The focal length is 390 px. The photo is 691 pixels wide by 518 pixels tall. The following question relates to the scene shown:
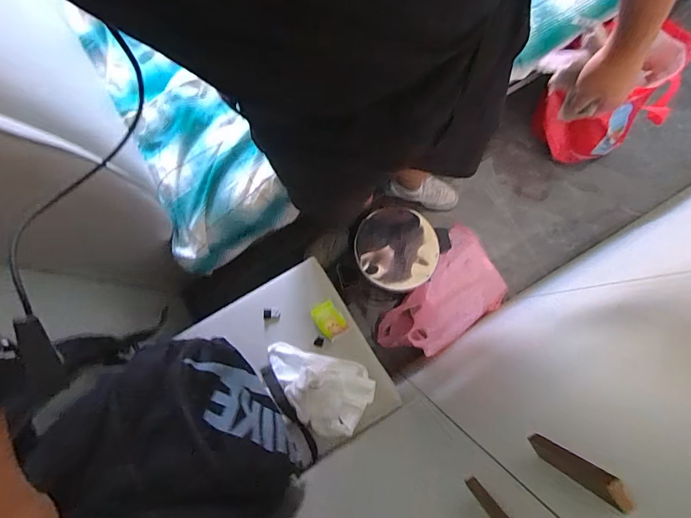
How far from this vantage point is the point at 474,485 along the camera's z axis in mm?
343

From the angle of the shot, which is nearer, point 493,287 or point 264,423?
point 264,423

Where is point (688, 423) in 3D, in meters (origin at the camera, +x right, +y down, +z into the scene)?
(0.445, 0.214, 0.513)

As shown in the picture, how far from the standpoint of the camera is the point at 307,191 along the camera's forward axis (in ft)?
2.136

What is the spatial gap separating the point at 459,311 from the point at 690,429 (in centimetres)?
59.7

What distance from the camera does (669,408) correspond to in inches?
21.60

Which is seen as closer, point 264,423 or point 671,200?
point 264,423

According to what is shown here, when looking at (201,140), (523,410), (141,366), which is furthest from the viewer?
(201,140)

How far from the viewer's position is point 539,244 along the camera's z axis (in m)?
1.235

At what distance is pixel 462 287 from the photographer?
1.112m

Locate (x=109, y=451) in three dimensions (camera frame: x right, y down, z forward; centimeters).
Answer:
(-25.6, 20.9, 42.4)

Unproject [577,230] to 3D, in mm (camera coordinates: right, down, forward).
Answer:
(718, -88, 1223)

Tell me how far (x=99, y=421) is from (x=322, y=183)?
41.5 cm

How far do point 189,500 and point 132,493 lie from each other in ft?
0.204

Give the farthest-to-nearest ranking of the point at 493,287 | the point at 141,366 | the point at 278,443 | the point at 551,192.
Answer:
the point at 551,192, the point at 493,287, the point at 278,443, the point at 141,366

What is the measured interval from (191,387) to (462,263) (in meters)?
0.846

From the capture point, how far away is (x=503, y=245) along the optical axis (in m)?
1.233

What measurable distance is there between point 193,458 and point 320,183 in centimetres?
40.6

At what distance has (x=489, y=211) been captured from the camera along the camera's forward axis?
4.092 feet

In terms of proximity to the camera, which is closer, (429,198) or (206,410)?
(206,410)

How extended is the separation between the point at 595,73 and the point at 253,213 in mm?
628

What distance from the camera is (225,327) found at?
76.8cm

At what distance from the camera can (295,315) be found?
0.799 metres
